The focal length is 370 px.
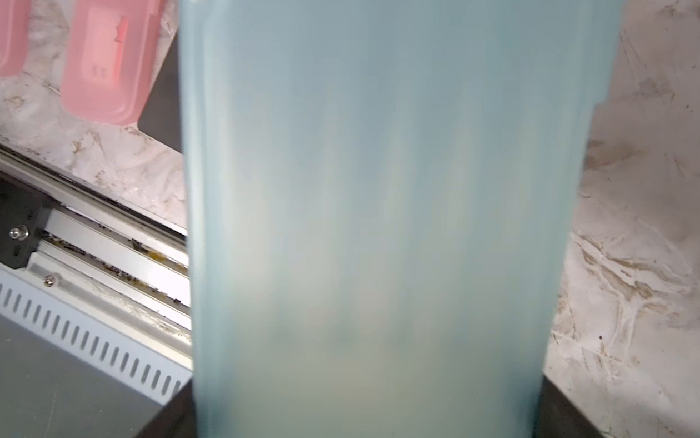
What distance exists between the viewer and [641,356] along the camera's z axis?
300mm

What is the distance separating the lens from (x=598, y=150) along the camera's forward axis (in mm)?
292

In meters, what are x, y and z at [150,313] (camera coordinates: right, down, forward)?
(-0.182, 0.078, 0.366)

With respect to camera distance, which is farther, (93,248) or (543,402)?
(93,248)

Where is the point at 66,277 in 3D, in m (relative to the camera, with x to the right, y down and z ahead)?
(-0.265, 0.048, 0.376)

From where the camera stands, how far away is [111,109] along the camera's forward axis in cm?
34.0

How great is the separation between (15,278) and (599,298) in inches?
20.89

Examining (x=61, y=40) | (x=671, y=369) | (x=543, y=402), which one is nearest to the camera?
(x=543, y=402)

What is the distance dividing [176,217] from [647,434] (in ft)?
1.421

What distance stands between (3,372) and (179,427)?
1.448ft

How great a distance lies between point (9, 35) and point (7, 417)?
13.38 inches

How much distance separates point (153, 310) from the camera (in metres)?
0.367

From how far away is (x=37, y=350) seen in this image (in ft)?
1.272

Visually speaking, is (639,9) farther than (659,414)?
No

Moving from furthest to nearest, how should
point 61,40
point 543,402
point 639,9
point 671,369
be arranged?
point 61,40 > point 671,369 > point 639,9 > point 543,402

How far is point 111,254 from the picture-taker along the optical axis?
0.371m

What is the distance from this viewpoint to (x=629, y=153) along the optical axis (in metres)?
0.288

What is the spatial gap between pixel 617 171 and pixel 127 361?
45.8 centimetres

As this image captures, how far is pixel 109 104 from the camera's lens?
13.37 inches

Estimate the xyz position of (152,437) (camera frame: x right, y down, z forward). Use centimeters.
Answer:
(-3.8, 3.9, 7.9)

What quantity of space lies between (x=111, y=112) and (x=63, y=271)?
0.150 metres

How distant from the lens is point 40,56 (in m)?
0.368
